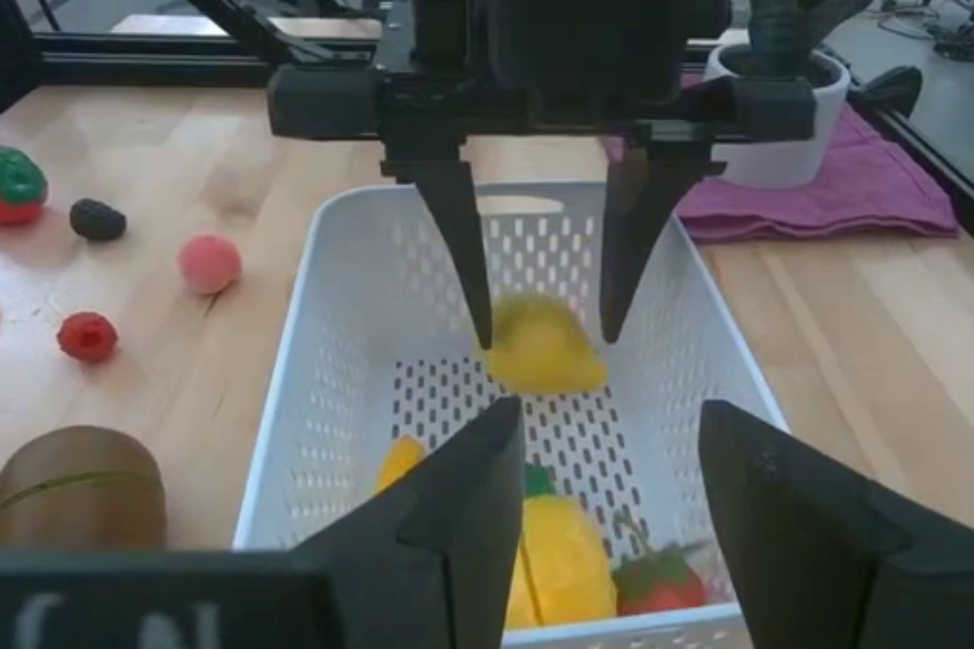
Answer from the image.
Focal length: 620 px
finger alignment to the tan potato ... left by 16.7 centimetres and down by 6.5 centimetres
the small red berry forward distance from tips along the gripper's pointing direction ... 18.3 centimetres
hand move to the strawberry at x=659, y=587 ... right by 2.8 centimetres, down by 9.9 centimetres and forward by 7.2 centimetres
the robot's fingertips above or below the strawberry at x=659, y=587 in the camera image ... above
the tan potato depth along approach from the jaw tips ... 7.6 centimetres
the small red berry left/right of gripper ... left
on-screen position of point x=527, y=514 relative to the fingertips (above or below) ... below
